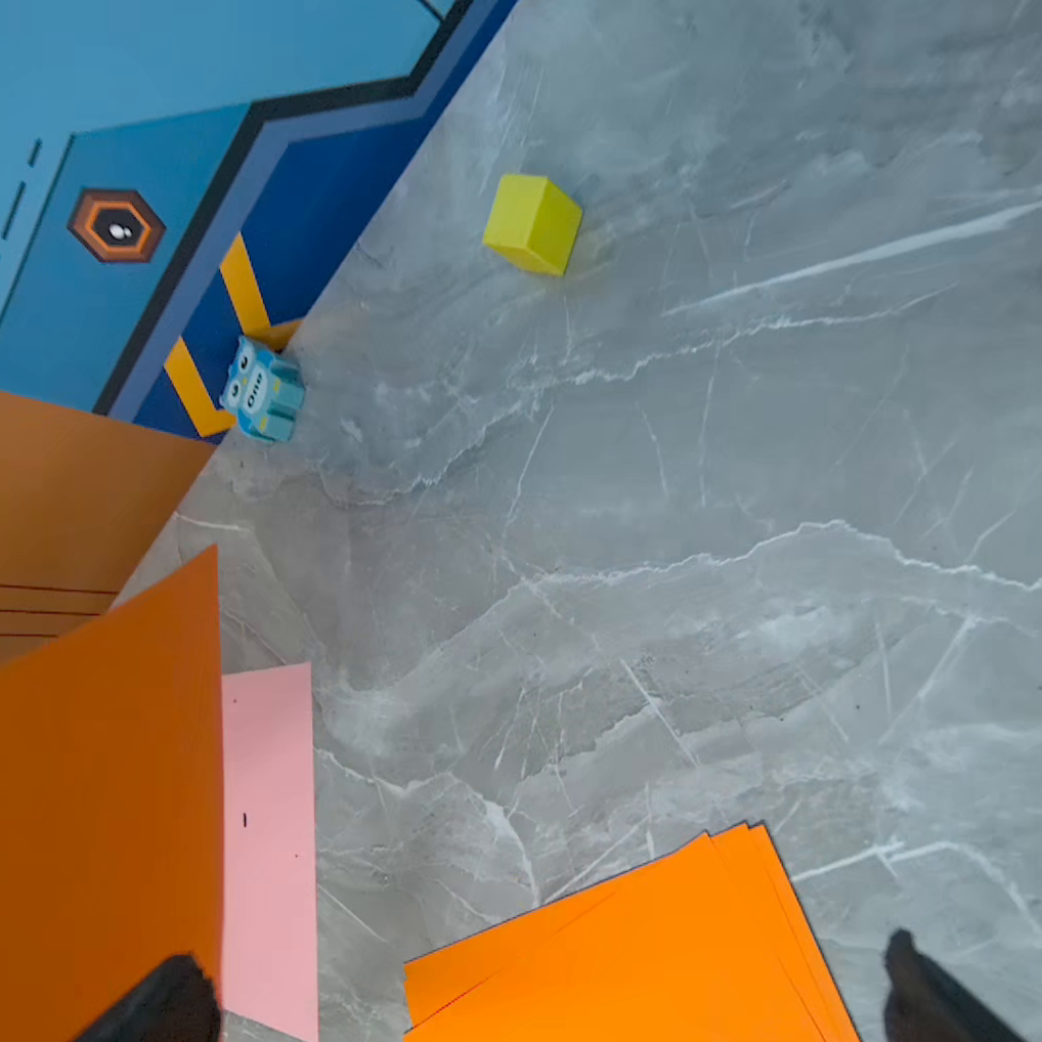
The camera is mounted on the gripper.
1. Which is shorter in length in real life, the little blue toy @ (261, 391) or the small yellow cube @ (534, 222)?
the small yellow cube
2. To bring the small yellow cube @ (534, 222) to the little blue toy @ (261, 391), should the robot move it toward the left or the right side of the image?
left
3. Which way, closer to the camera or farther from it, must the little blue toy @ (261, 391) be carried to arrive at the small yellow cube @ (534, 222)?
closer
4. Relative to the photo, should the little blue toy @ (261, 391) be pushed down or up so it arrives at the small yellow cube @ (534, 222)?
up
